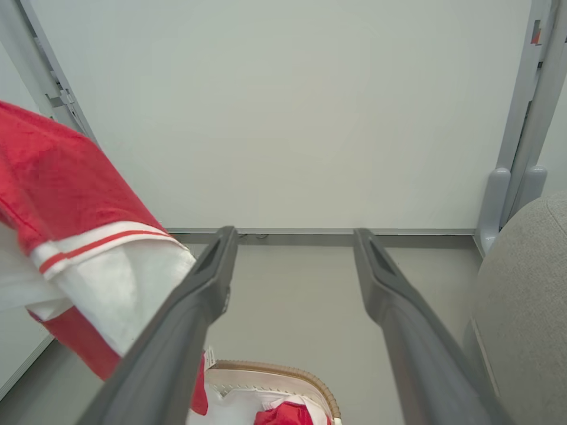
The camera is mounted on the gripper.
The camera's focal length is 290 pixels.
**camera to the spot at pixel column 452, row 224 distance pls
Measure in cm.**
67.9

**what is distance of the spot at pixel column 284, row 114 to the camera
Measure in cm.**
61.9

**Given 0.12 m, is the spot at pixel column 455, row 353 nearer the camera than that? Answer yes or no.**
Yes

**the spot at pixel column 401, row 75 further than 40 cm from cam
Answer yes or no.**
Yes

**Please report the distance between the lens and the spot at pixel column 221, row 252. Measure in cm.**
9.6

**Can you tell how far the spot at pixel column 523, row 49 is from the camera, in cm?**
47.0

